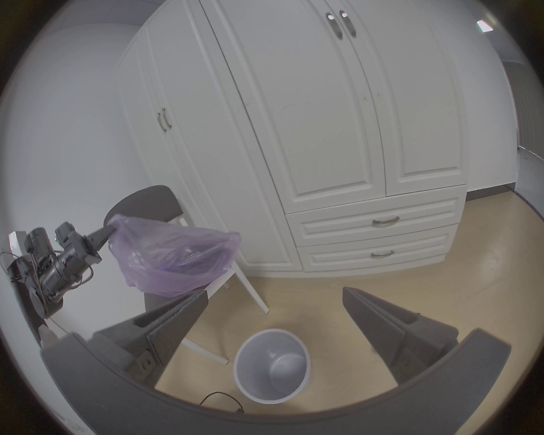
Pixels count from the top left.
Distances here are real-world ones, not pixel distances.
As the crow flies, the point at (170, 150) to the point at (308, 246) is 0.824 m.
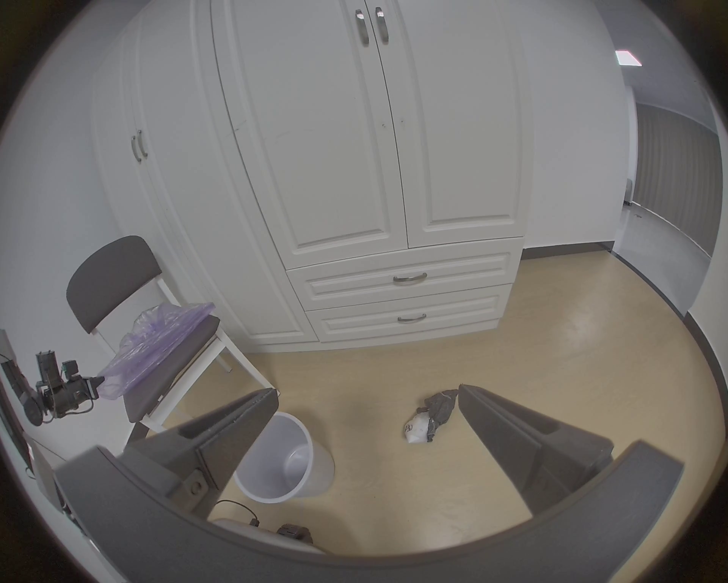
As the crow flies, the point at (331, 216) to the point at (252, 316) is 0.553 m.
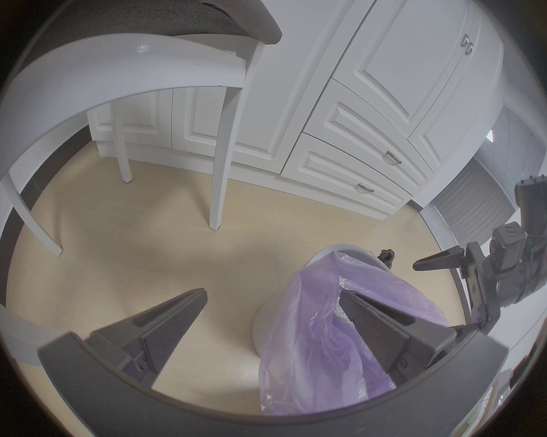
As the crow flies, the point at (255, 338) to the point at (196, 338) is 0.124 m.
